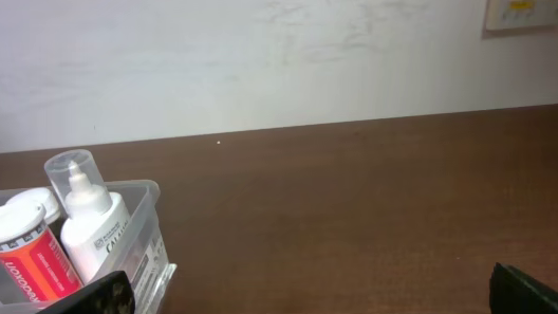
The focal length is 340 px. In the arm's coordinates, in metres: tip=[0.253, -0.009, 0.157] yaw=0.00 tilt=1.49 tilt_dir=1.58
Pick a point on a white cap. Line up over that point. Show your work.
White cap: at (15, 218)
Where the gripper would land: below the image
Gap right in the image ≈ -0.167 m
Gap up in the image ≈ 0.089 m
Image right, in the arm's axes = (cos(yaw), sin(yaw)) = (cos(0.00), sin(0.00)) = (1.000, 0.000)
Image up, in the arm's axes = (-sin(yaw), cos(yaw)) = (0.000, 1.000)
Move = gap right · image right + gap up · image up = -0.167 · (1.000, 0.000) + 0.089 · (0.000, 1.000) = (-0.167, 0.089) m
Target = tip + move = (0.253, -0.009) + (-0.167, 0.089) = (0.086, 0.080) m
Distance to move = √((-0.167)² + 0.089²) = 0.189 m
Lined up before moving (within 0.02 m)? 0.189 ≥ 0.02, so no
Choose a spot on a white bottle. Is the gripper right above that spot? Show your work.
White bottle: at (96, 223)
Where the gripper would land: below the image
Gap right in the image ≈ -0.151 m
Gap up in the image ≈ 0.127 m
Image right, in the arm's axes = (cos(yaw), sin(yaw)) = (cos(0.00), sin(0.00)) = (1.000, 0.000)
Image up, in the arm's axes = (-sin(yaw), cos(yaw)) = (0.000, 1.000)
Move = gap right · image right + gap up · image up = -0.151 · (1.000, 0.000) + 0.127 · (0.000, 1.000) = (-0.151, 0.127) m
Target = tip + move = (0.253, -0.009) + (-0.151, 0.127) = (0.102, 0.118) m
Distance to move = √((-0.151)² + 0.127²) = 0.197 m
Lined up (within 0.02 m)? 0.197 ≥ 0.02, so no
